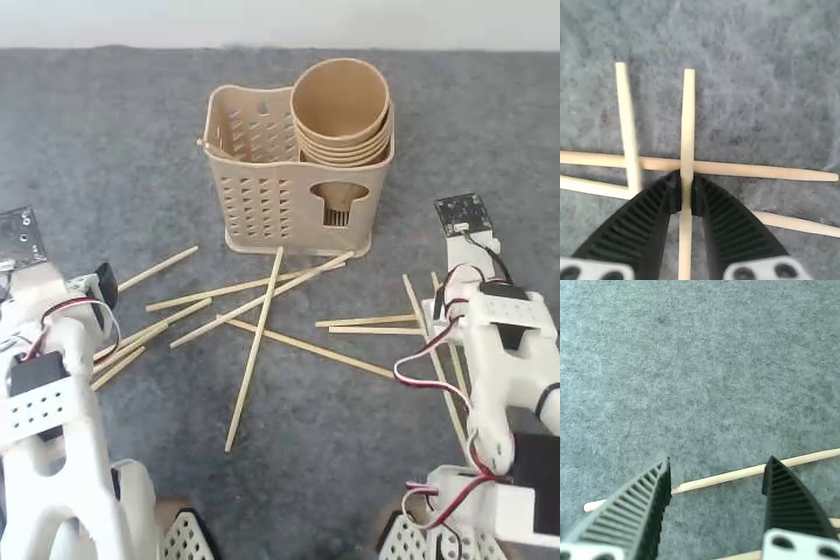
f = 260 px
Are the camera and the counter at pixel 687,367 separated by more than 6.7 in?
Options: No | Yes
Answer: Yes
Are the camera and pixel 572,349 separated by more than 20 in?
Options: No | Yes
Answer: No
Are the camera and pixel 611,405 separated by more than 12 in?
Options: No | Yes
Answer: No
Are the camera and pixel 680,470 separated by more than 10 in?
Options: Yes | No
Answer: No
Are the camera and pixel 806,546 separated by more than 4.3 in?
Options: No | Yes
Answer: No
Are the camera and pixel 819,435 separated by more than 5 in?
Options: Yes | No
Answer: Yes
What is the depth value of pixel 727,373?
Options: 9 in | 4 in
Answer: 9 in
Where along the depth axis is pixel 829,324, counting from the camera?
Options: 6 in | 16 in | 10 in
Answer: 10 in
